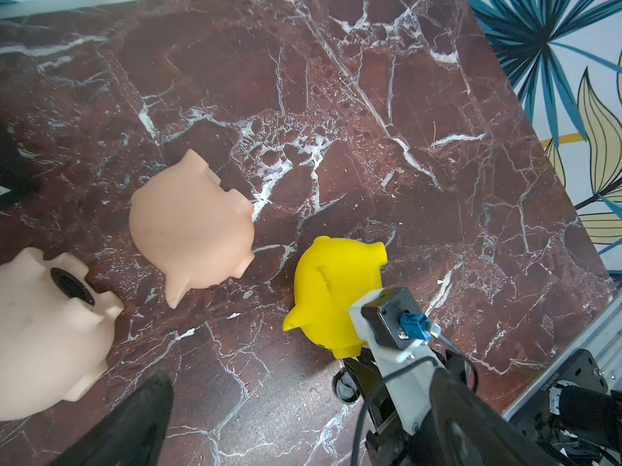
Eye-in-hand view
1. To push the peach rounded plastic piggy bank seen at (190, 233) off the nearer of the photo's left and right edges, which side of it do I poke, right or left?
Right.
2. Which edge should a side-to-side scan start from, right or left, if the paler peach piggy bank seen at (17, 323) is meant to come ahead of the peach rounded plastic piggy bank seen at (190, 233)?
Left.
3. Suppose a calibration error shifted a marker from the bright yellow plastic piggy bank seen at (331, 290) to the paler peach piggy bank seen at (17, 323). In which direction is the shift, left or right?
Left.
